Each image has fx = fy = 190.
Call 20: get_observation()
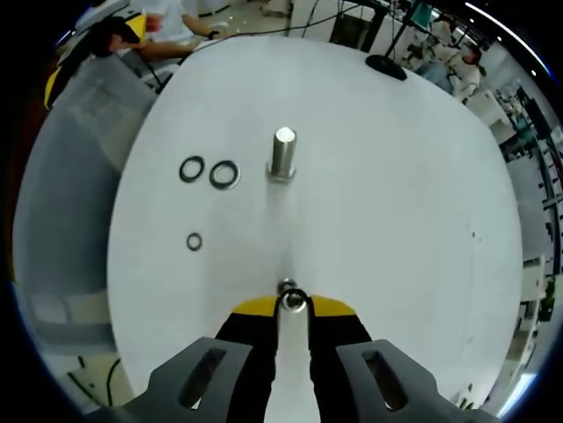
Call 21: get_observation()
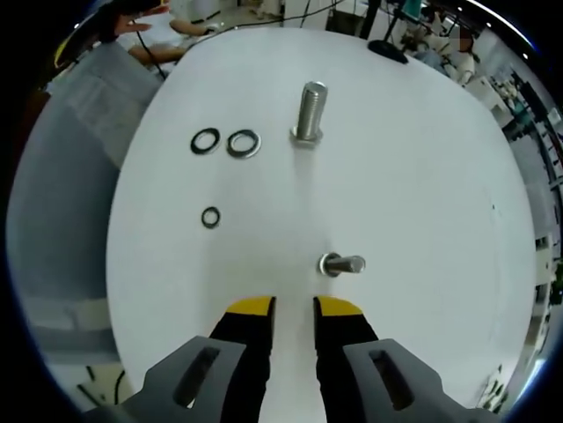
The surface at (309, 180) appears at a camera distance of 16.2cm.
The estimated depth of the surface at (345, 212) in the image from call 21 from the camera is 15.5cm.
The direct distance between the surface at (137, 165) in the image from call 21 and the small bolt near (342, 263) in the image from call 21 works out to 23.1cm.
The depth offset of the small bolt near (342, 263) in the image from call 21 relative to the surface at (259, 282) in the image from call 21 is -3.4cm.
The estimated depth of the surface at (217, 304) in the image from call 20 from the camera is 15.8cm.
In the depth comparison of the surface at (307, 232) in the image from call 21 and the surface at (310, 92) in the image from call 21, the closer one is the surface at (310, 92) in the image from call 21.
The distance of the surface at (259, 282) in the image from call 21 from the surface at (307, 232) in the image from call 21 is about 5.5cm.
